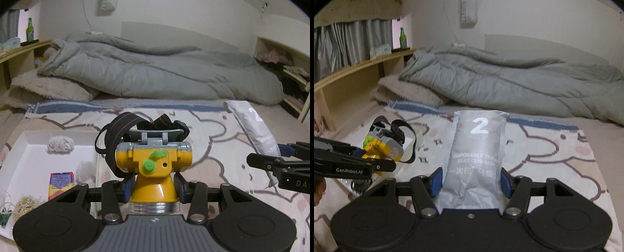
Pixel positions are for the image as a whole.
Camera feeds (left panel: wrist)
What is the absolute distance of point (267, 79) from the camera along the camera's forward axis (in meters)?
0.864

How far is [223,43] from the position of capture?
1.019 m

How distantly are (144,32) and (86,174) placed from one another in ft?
3.629

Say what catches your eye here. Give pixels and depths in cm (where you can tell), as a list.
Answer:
- coloured card packet (61, 184): 26.0 cm
- white box (29, 153)
- grey duvet (155, 72): 67.4 cm
- yellow headlamp (154, 167): 10.7 cm

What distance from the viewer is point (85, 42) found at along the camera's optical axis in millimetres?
611

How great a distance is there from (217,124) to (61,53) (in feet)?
2.362

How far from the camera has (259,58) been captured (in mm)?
1045

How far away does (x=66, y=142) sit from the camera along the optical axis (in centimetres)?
34.0

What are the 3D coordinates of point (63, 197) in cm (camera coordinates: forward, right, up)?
(7.3, -5.7, -3.5)

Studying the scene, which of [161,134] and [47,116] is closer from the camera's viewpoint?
[161,134]

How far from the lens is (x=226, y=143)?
47.6 cm

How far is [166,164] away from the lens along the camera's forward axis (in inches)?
4.38

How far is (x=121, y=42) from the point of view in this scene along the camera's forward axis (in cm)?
71.9

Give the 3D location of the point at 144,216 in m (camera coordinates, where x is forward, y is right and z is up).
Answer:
(0.064, -0.005, -0.036)

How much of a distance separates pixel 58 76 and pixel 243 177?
0.776 metres

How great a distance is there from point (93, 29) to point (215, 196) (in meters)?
1.244

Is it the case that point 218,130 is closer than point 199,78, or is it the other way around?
point 218,130

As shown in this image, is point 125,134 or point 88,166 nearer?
point 125,134
